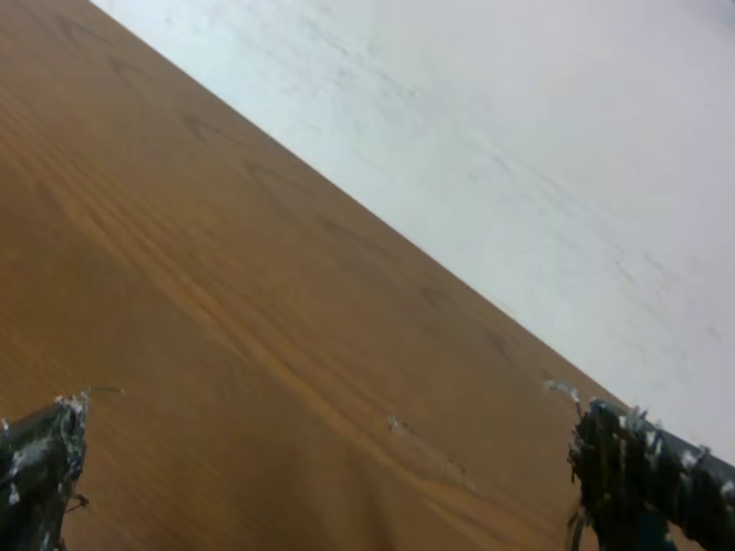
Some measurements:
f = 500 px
Please tell me the depth of point (279,504) as seen from the camera. Round it.
~11 inches
i need the depth for point (103,159)
Round it.
~16 inches
Based on this photo, what's the distance between point (123,398) and point (35,26)? Round it.
~18 inches
Between point (323,228) and point (123,398), which is further from where the shot was taken?
Point (323,228)
